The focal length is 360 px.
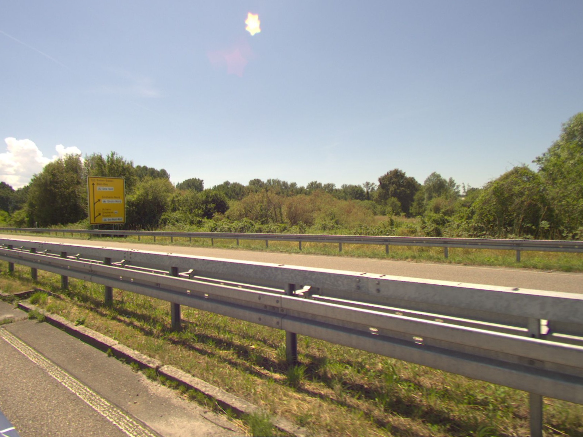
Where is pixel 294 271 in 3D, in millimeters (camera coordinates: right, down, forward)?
(76, 1506, 10698)

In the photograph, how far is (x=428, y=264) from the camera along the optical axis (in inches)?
468

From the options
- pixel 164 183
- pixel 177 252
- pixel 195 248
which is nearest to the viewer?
pixel 177 252

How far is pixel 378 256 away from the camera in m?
13.6

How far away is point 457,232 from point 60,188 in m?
46.8

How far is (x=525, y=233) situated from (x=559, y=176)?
301cm

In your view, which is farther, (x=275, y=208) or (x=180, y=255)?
(x=275, y=208)

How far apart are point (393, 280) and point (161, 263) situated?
849cm

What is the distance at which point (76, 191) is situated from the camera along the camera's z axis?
45.4m

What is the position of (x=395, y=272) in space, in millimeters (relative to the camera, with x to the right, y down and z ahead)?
(2857, 1450, 10334)

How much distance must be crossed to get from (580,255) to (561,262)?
1.08 m

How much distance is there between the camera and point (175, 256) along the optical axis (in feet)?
52.6

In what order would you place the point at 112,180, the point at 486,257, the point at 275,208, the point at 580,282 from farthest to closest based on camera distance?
1. the point at 112,180
2. the point at 275,208
3. the point at 486,257
4. the point at 580,282

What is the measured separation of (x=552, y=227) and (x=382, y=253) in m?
6.32

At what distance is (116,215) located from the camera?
32170mm

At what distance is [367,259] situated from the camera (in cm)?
1352

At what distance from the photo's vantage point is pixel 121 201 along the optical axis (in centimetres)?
3254

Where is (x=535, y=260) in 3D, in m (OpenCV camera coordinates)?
(7.34, 1.23, 11.53)

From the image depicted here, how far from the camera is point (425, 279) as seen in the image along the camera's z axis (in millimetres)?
9046

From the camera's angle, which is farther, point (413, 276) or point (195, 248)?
point (195, 248)

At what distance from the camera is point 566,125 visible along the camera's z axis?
27344 millimetres

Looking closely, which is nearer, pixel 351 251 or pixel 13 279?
pixel 13 279

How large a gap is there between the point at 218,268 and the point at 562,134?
1084 inches
